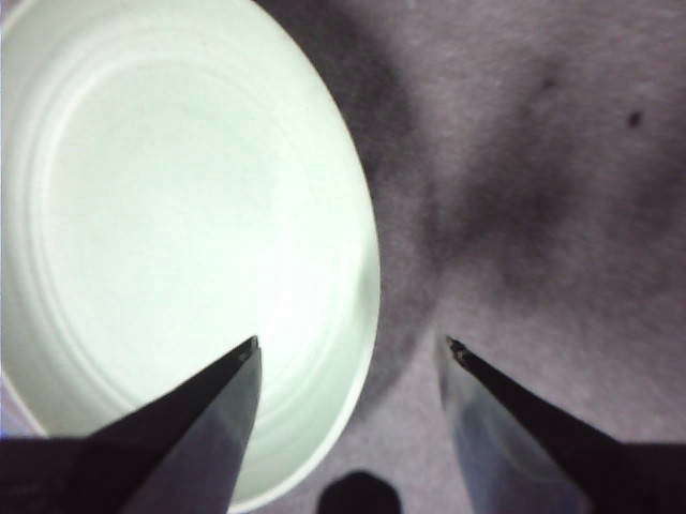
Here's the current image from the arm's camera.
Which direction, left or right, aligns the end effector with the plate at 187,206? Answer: Left
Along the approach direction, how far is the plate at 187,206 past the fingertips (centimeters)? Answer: Roughly 7.0cm
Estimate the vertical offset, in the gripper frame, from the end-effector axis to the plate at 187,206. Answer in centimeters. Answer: Up by 2.2cm
